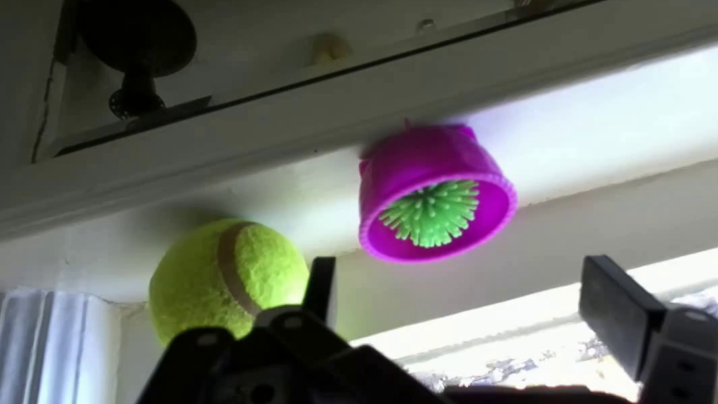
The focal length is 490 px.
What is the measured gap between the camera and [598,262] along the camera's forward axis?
0.149 meters

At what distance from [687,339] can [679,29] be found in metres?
0.138

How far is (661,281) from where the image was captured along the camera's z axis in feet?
0.775

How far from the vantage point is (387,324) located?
237mm

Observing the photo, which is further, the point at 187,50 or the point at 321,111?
the point at 187,50

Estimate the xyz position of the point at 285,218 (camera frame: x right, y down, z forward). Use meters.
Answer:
(-0.033, 0.007, 0.225)

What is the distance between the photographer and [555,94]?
18.7 centimetres

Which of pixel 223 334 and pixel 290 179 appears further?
pixel 290 179

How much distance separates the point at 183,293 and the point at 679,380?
0.509ft

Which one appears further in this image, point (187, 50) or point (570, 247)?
point (187, 50)

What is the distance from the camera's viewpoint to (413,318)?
0.236m

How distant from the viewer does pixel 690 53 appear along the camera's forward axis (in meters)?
0.183

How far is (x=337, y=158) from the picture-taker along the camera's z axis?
0.196 metres

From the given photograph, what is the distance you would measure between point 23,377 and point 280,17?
370 mm

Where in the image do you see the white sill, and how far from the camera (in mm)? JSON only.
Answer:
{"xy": [583, 122], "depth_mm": 204}

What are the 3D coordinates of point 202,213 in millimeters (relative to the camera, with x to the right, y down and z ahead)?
(-67, 5, 213)

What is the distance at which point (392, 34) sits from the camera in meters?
0.518

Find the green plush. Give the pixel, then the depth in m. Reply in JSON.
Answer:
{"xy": [432, 214], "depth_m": 0.176}

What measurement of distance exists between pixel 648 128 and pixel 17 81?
1.169 ft
